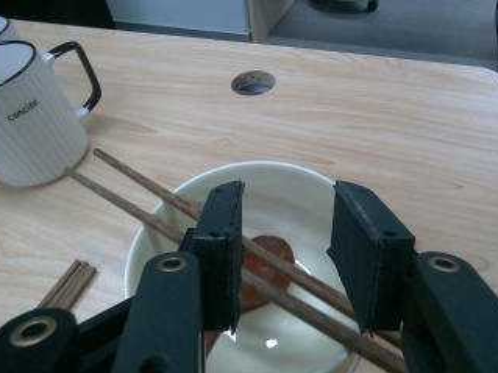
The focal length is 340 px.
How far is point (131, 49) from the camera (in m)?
0.460
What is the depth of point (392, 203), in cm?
25.4
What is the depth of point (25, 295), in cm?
23.4
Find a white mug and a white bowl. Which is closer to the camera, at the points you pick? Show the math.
White mug: pixel (2, 110), depth ≈ 24.4 cm
White bowl: pixel (278, 345), depth ≈ 19.7 cm
Comparison: 19.7 < 24.4
Closer to the camera: white bowl
